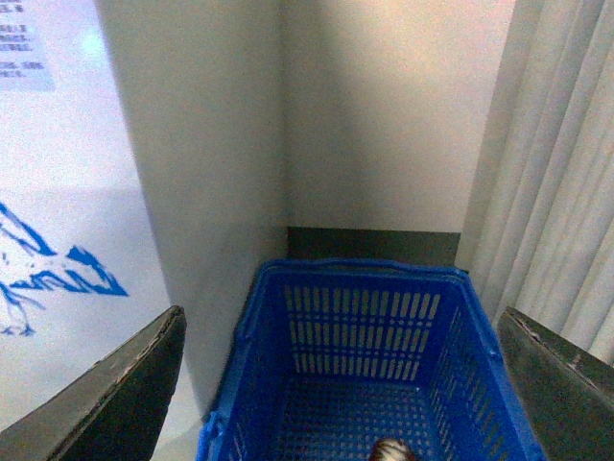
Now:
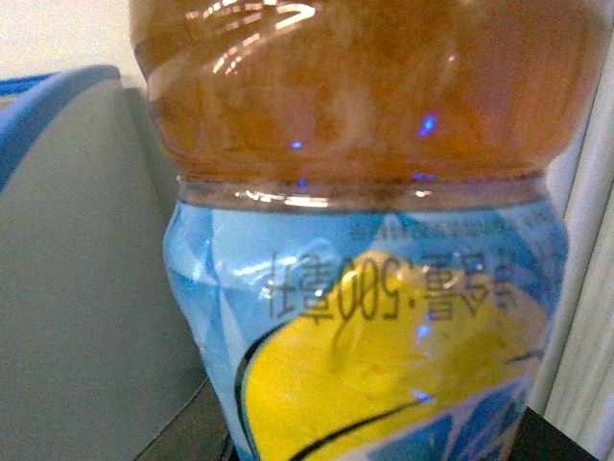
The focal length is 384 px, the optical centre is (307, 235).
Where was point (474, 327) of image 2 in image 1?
out of view
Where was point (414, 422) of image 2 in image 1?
out of view
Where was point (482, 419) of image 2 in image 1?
out of view
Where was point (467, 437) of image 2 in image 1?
out of view
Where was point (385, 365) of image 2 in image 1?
out of view
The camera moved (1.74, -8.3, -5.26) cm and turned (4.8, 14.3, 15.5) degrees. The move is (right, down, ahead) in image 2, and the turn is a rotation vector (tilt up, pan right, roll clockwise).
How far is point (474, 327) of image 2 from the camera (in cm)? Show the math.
Same point in image 1: out of view, so can't triangulate
Estimated depth ≈ 9.7 cm
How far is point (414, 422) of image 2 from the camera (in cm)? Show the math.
Same point in image 1: out of view, so can't triangulate
Estimated depth ≈ 7.2 cm
